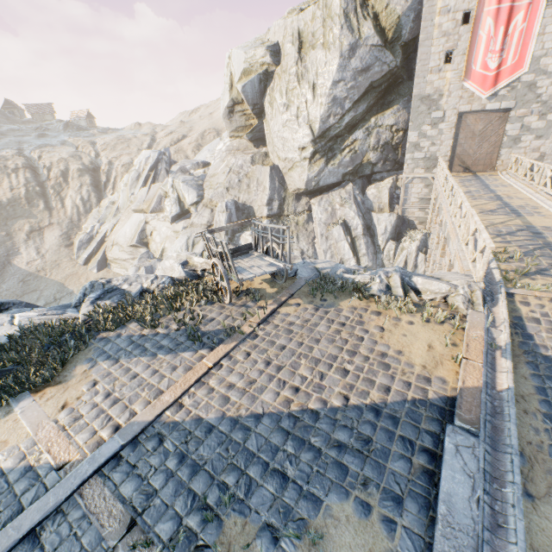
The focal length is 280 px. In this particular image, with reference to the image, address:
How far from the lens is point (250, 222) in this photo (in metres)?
7.86

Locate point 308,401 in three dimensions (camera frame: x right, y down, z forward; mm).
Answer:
(511, 1982, 4359)

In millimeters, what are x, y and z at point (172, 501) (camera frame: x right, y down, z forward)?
(-1230, 2693, 3295)

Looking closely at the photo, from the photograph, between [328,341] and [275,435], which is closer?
[275,435]

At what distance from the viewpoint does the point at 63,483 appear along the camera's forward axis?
352 cm

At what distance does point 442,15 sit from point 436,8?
0.60m

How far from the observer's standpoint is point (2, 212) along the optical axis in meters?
34.4

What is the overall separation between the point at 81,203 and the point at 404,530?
152ft

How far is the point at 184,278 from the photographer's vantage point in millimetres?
8414

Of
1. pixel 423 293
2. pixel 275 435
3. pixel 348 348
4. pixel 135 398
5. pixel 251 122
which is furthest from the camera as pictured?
pixel 251 122

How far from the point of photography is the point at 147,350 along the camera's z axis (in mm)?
5762

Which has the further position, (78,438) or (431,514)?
(78,438)

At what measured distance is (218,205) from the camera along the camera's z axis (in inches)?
1048

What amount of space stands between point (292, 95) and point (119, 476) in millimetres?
27279

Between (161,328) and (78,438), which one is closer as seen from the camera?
(78,438)

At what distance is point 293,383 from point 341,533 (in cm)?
203

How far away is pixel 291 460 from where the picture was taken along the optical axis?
3600mm

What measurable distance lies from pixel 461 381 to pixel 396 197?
22.6m

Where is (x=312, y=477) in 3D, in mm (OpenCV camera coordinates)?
(452, 2481, 3400)

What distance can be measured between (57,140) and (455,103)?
70239 mm

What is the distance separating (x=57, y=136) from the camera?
5934 cm

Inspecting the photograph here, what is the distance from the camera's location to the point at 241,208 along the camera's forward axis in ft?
90.4

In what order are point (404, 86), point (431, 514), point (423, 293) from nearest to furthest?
1. point (431, 514)
2. point (423, 293)
3. point (404, 86)
